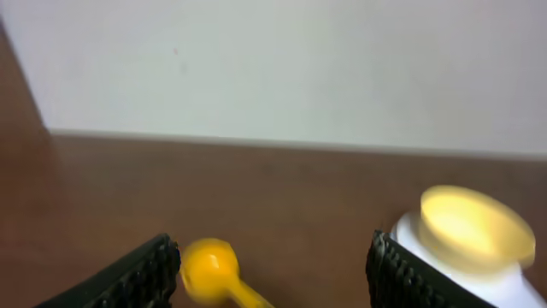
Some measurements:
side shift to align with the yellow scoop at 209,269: 75 millimetres left
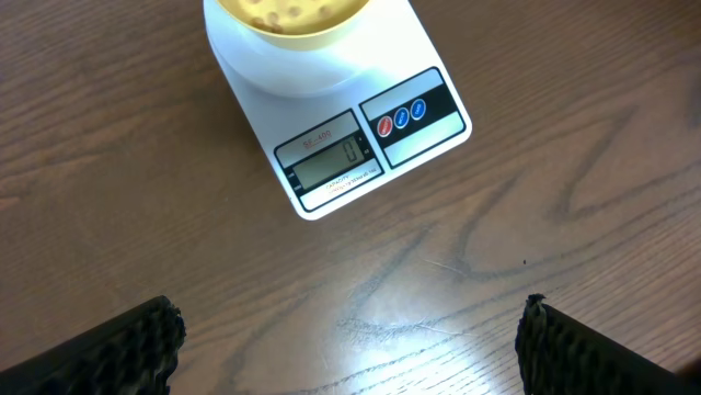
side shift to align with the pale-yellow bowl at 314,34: 22 millimetres left
